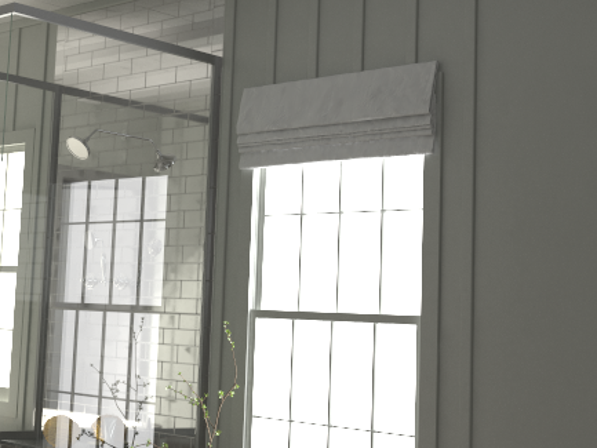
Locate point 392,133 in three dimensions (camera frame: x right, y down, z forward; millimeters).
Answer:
(370, -368, 5000)

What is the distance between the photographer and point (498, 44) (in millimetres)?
4776

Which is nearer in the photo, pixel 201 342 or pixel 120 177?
pixel 120 177

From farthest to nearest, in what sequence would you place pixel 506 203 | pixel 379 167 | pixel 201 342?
pixel 201 342 > pixel 379 167 > pixel 506 203

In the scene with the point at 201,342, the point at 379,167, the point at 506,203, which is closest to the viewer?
the point at 506,203

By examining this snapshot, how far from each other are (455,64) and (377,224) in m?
0.73

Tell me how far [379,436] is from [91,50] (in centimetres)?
199

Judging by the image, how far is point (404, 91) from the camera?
498 cm

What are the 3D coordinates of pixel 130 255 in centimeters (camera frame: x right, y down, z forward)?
(-73, 14, 530)

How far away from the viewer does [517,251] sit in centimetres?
465

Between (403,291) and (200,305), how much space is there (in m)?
1.06

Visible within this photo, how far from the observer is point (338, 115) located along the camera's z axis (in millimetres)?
5176

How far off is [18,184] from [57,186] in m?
0.20

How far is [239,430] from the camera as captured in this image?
17.8 feet

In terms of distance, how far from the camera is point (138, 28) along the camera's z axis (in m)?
6.14

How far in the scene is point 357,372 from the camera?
16.7ft

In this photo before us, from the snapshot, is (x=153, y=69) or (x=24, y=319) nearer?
(x=24, y=319)

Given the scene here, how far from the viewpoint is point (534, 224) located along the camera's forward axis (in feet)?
15.1

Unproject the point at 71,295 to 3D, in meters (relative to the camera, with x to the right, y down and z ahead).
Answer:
(-0.95, 0.30, 5.04)

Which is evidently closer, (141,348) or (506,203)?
(506,203)

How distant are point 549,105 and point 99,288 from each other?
197 centimetres

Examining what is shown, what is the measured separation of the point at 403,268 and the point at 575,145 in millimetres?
875

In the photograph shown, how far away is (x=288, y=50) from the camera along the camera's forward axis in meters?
5.46
